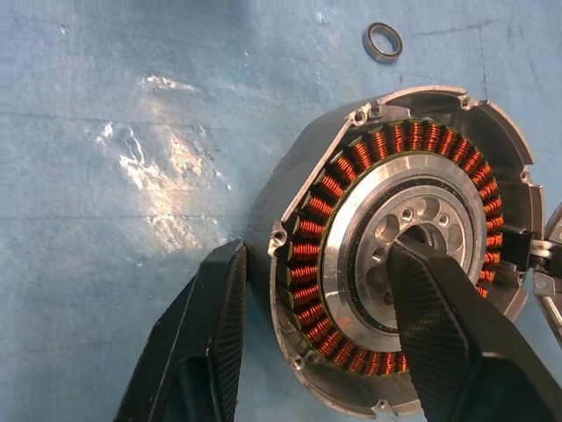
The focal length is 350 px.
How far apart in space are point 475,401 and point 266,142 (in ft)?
0.312

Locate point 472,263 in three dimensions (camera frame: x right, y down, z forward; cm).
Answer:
(6.3, 1.7, 11.3)

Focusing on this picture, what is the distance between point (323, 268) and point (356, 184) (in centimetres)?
2.5

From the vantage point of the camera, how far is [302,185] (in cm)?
8.8

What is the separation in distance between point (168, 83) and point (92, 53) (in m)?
0.025

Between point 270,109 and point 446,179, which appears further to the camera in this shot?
point 270,109

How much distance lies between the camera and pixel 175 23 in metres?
0.125

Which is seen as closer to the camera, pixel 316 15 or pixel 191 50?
pixel 191 50

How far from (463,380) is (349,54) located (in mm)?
136

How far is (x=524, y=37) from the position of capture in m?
0.216

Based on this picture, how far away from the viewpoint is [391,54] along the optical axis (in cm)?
16.6

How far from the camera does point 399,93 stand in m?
0.100

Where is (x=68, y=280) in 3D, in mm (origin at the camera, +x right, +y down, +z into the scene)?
(-60, 20, 99)

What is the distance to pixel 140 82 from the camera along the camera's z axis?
0.117 metres

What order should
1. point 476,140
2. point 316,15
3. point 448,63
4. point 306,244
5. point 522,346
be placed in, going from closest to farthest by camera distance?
point 522,346 → point 306,244 → point 476,140 → point 316,15 → point 448,63

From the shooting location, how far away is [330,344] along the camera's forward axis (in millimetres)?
101

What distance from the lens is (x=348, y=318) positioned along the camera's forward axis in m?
0.099

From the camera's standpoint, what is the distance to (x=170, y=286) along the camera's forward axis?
108 mm

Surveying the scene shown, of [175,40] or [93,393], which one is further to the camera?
[175,40]

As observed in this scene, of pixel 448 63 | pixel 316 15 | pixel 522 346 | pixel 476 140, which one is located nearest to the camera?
pixel 522 346

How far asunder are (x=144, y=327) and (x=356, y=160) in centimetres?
7.8

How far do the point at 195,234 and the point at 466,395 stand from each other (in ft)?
0.272

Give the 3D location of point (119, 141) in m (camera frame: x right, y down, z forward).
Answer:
(-0.051, -0.023, 0.111)
